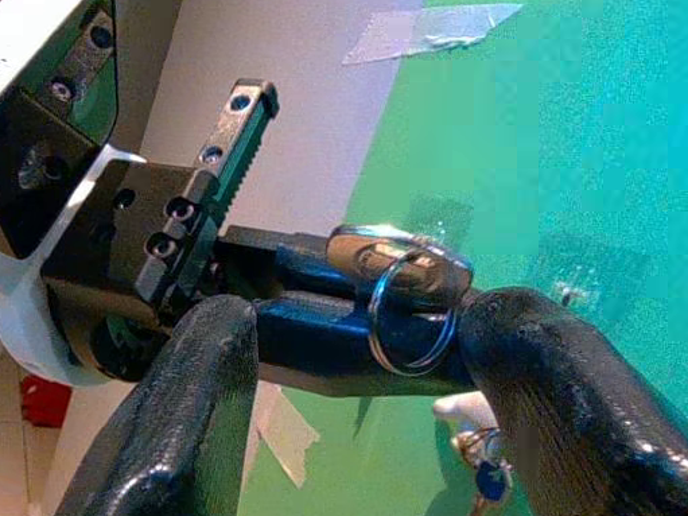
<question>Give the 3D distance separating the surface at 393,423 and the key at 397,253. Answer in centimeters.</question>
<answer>25.2</answer>
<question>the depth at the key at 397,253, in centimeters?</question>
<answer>10.4</answer>
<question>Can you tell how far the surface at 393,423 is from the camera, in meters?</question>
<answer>0.332</answer>
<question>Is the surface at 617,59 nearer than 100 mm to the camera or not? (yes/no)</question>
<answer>No.</answer>
